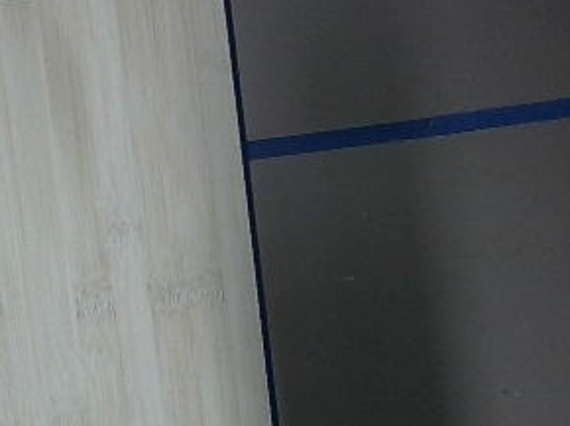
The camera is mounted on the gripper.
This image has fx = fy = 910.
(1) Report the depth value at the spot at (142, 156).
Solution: The spot at (142, 156) sits about 18.2 in away.
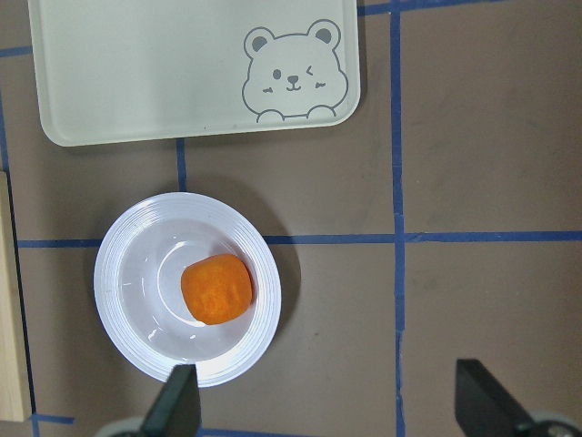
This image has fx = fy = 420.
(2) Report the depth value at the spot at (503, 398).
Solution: The spot at (503, 398) sits about 4.7 in away.
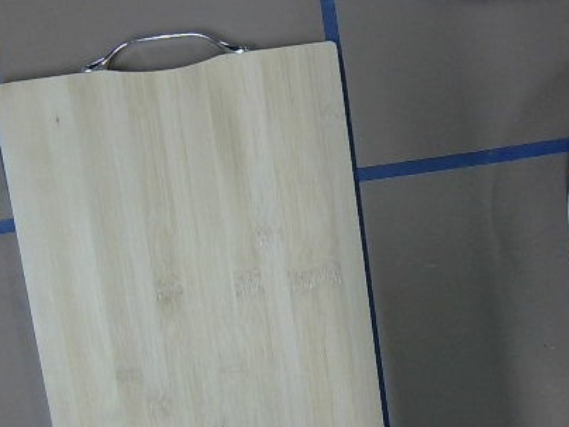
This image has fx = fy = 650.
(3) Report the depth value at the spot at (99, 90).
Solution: The spot at (99, 90) sits about 18.5 in away.
